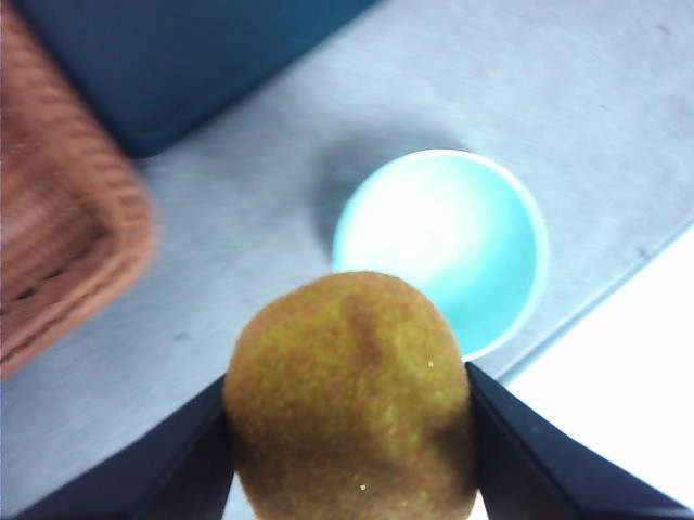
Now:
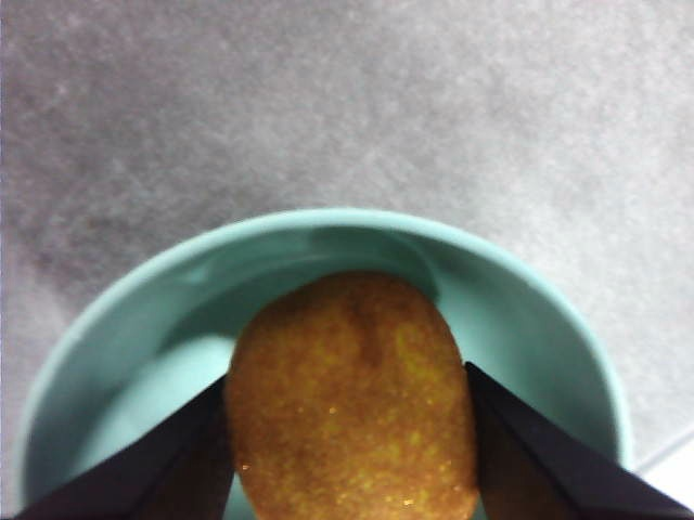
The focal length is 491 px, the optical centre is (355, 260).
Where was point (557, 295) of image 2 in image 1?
[516, 190]
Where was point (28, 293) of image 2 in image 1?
[290, 211]
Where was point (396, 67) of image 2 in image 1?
[448, 128]
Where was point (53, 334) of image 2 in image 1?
[297, 231]
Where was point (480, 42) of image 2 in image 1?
[480, 121]
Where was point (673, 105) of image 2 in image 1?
[558, 149]
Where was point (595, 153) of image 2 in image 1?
[528, 166]
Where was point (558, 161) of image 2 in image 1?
[513, 169]
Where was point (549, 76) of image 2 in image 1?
[507, 135]
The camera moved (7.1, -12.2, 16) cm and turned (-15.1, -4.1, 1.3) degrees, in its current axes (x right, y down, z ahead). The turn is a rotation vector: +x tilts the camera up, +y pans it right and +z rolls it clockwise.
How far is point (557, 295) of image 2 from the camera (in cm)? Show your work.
Match in image 1: (516, 190)
Lens distortion: small
Corrected for the turn = (516, 190) rotated by (15.1, 4.1, -1.3) degrees = (567, 41)
Disparity in y = 41 - 295 = -254 px
Pixels from centre = 41 - 260 = -219 px
Depth = (focal length · move down - pixels from centre · move ahead) / disparity = (491 · (-12.2) - (-219) · 16) / (-254) = (-5990.2 - (-3504)) / (-254) = -2486.2 / (-254) = 9.8 cm
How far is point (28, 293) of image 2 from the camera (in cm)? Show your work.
Match in image 1: (290, 211)
Lens distortion: small
Corrected for the turn = (290, 211) rotated by (15.1, 4.1, -1.3) degrees = (320, 76)
Disparity in x = 320 - 28 = 292 px
Pixels from centre = 320 - 355 = -35 px
Depth = (focal length · move right - pixels from centre · move ahead) / disparity = (491 · 7.1 - (-35) · 16) / 292 = (3486.1 - (-560)) / 292 = 4046.1 / 292 = 13.9 cm
